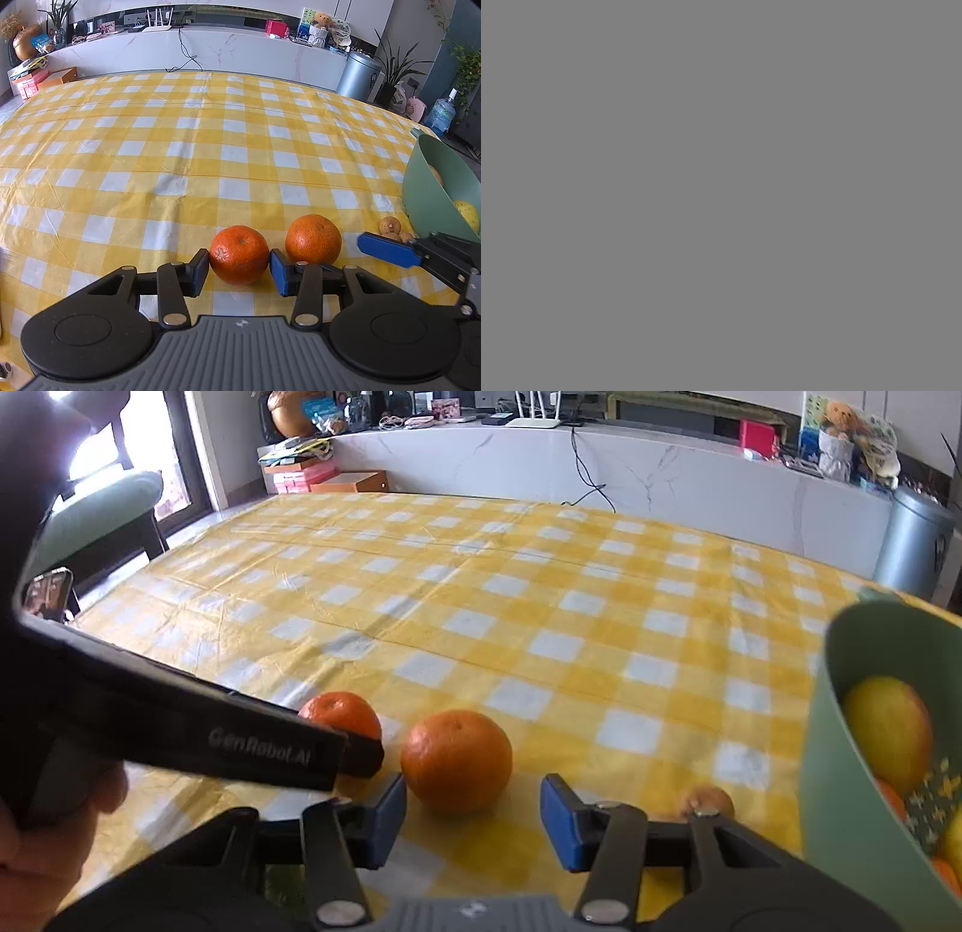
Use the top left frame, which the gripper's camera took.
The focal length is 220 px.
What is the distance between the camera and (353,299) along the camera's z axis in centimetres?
6.7

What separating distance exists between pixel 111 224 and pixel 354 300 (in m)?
0.19

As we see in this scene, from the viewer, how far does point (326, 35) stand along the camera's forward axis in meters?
1.28

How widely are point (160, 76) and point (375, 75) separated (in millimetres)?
1477

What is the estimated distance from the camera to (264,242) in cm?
14.6

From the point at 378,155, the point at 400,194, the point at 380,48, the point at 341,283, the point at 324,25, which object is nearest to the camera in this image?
the point at 341,283

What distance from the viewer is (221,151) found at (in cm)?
25.7

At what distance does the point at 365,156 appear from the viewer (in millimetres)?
302

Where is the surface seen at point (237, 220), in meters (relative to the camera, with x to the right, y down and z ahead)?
(-0.004, 0.018, 0.201)

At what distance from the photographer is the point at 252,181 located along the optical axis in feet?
0.77

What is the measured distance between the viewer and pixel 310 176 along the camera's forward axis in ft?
0.83

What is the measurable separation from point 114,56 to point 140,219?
170.0 cm

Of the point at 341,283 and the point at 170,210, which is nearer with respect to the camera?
the point at 341,283

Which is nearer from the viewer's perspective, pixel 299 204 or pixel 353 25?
pixel 299 204

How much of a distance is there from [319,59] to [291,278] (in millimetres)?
1726

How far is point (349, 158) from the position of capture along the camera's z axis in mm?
289

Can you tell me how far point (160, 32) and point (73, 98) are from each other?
49.85 inches

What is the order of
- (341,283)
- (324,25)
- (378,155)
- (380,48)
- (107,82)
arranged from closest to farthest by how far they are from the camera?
(341,283), (378,155), (107,82), (324,25), (380,48)

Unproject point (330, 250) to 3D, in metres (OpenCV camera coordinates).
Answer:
(0.068, 0.037, 0.159)

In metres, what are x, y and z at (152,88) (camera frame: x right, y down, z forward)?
(-0.157, -0.200, 0.342)

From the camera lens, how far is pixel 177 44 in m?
1.22

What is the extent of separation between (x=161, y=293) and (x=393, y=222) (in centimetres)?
23.3

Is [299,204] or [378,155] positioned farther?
[378,155]
